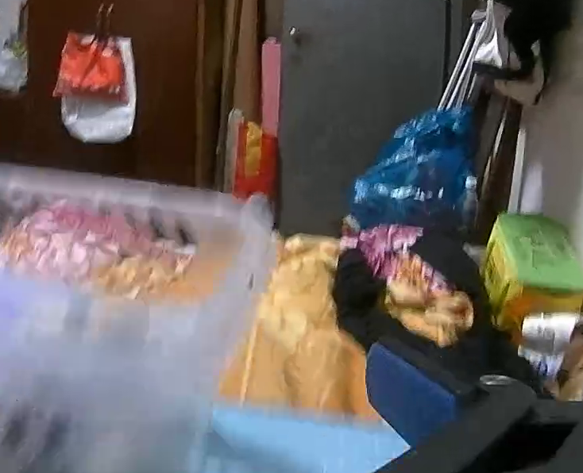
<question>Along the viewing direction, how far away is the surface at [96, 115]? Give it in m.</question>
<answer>around 2.329 metres</answer>
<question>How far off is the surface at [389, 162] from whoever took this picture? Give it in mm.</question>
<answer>around 1643 millimetres</answer>
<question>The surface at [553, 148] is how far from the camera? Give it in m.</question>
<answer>around 1.272 metres</answer>
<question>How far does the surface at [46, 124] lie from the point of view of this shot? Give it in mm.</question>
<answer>around 2412 millimetres</answer>
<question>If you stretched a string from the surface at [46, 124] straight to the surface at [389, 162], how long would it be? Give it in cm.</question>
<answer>around 157.5 centimetres</answer>
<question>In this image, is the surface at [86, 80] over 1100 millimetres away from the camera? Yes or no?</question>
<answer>yes</answer>
